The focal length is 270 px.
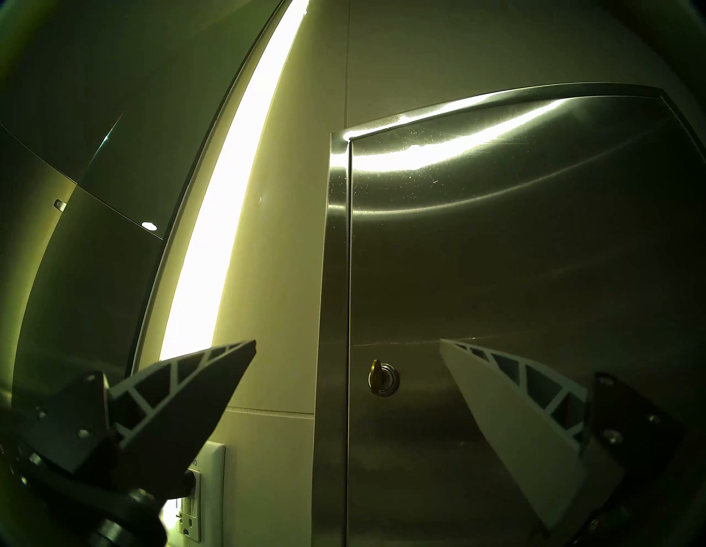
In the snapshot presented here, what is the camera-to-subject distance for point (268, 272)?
271 millimetres

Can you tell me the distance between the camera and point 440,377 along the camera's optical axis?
171 mm

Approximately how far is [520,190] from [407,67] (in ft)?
0.867

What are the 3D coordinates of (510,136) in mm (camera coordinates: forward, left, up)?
(224, -148, 124)

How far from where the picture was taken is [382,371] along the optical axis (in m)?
0.181

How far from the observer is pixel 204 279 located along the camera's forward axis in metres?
0.282

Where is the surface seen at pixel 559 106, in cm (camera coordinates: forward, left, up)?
(21.7, -20.7, 16.2)

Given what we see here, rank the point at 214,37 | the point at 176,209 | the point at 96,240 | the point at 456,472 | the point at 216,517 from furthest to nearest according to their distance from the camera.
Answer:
the point at 214,37 > the point at 96,240 > the point at 176,209 > the point at 216,517 > the point at 456,472

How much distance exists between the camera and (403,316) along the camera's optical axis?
19.7 cm

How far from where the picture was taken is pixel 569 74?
0.786 ft

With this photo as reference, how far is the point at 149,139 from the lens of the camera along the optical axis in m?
0.915

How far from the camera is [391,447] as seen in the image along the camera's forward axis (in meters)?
0.164

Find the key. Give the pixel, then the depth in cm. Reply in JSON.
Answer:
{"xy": [374, 377], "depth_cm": 17.3}

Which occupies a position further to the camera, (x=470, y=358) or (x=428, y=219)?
(x=428, y=219)

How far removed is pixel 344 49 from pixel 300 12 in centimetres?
42.1

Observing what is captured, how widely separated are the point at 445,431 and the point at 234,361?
0.453 ft

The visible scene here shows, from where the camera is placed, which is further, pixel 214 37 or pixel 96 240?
pixel 214 37

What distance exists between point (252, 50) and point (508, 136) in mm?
483

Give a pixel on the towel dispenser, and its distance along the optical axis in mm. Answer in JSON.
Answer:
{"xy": [535, 267], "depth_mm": 175}
